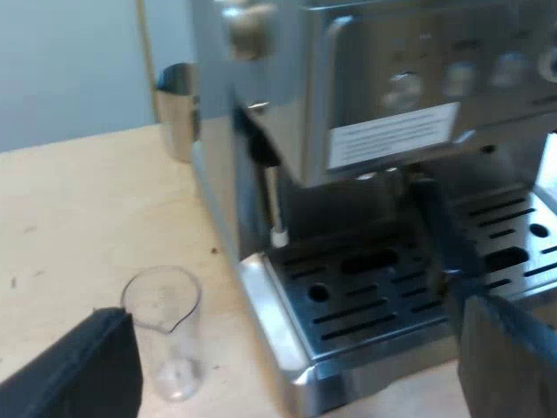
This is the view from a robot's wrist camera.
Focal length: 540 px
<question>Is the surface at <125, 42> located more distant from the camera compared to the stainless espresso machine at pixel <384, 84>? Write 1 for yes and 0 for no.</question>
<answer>1</answer>
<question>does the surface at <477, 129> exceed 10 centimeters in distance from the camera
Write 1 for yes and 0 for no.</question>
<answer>1</answer>
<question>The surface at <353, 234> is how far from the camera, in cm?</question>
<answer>47.8</answer>
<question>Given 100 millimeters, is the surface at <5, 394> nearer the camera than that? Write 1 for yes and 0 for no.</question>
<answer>1</answer>
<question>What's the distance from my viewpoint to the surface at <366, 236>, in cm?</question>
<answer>47.8</answer>
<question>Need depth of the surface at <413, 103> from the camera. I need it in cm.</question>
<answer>25.6</answer>
